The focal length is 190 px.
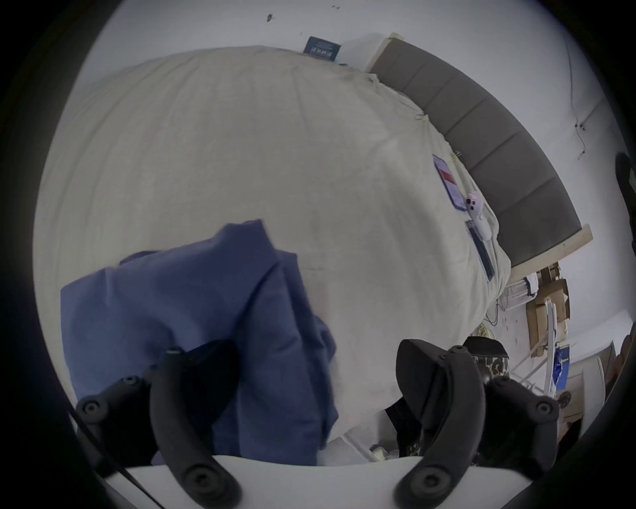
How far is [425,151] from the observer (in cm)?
38.0

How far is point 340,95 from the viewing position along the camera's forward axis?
34.6 cm

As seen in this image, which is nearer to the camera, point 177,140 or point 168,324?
point 168,324

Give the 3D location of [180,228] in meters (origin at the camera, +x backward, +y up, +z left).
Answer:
(-0.137, 0.023, 0.123)

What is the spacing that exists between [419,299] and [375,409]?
14.2 cm

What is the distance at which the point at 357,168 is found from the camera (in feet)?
0.83

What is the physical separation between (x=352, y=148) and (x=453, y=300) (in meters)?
0.29

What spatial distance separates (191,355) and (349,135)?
35.0 cm

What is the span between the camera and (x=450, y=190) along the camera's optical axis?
0.36 meters

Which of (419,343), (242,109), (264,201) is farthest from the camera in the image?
(242,109)

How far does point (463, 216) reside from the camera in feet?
1.16

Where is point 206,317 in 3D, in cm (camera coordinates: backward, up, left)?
(-10.9, -4.3, 7.6)

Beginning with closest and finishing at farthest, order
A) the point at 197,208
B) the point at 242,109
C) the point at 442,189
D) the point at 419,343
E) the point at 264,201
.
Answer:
the point at 419,343 < the point at 197,208 < the point at 264,201 < the point at 242,109 < the point at 442,189

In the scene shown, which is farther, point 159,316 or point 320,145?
point 320,145

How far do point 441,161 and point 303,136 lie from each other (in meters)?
0.40

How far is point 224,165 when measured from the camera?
6.87 inches

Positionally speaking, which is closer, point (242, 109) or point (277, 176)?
point (277, 176)

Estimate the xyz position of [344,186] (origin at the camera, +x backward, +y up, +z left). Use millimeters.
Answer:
(-228, 88, -33)

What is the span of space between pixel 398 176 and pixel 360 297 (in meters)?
0.23

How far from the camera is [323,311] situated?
0.17 metres

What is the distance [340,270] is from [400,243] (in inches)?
4.01

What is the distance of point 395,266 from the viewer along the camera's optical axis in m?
0.21

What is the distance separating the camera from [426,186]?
0.32m
